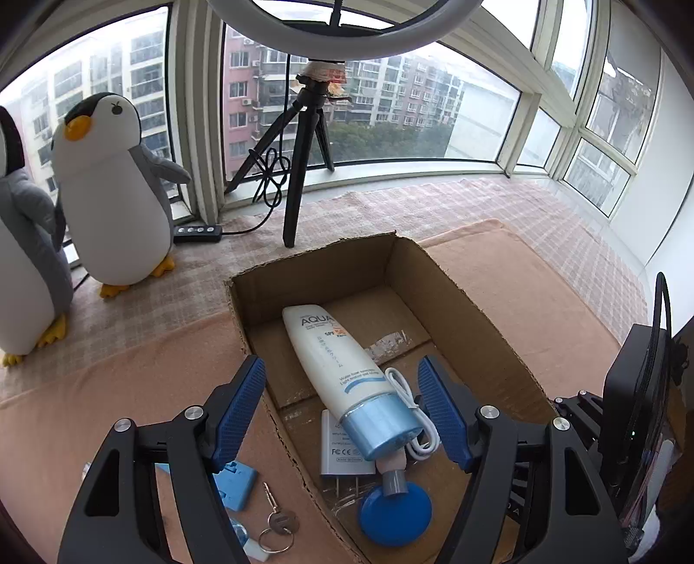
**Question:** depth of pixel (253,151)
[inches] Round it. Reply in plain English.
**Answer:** Along the camera's viewing axis, pixel (253,151) is 11 inches out.

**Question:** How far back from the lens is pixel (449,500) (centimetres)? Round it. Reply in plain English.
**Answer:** Along the camera's viewing axis, pixel (449,500) is 14 centimetres out.

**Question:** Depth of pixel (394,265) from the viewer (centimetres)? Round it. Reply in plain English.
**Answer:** The distance between the lens and pixel (394,265) is 26 centimetres.

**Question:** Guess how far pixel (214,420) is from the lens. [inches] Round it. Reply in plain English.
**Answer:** From the viewpoint of this photo, pixel (214,420) is 3 inches away.

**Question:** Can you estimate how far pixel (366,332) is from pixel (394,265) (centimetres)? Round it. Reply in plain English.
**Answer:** The 3D distance between pixel (394,265) and pixel (366,332) comes to 7 centimetres.

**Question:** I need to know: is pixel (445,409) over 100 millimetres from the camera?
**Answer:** no

